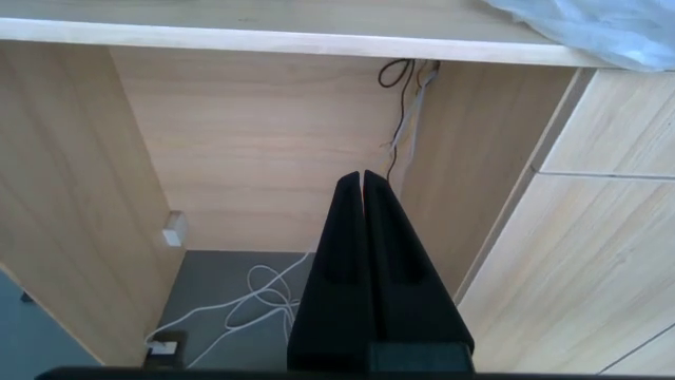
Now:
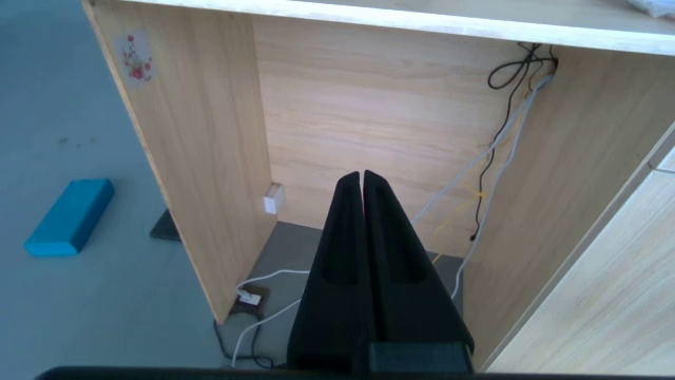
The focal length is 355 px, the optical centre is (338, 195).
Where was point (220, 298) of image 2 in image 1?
[122, 357]
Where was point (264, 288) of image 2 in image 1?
[180, 332]
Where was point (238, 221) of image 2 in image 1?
[131, 266]
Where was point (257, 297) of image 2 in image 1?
[173, 344]
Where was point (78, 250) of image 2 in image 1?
out of view
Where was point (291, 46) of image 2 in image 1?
[158, 60]
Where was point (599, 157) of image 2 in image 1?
[488, 157]
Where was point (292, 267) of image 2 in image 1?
[210, 302]
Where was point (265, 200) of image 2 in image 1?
[164, 232]
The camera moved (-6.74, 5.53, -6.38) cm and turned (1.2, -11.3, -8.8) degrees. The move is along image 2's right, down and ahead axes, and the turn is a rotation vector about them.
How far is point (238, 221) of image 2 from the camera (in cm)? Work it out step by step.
In image 1: (131, 266)
Lens distortion: small
With the camera's turn undone = (131, 266) rotated by (-1.2, 11.3, 8.8) degrees = (207, 242)
Disparity in x = 207 - 238 = -31 px
Pixels from centre = 207 - 338 = -131 px
Depth = (focal length × move right - pixels from centre × move ahead) / disparity = (355 × (-6.74) - (-131) × (-6.38)) / (-31) = (-2392.7 - 835.78) / (-31) = -3228.48 / (-31) = 104.1 cm
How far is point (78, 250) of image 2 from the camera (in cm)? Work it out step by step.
In image 1: out of view, so can't triangulate
Depth by eye ≈ 125.5 cm
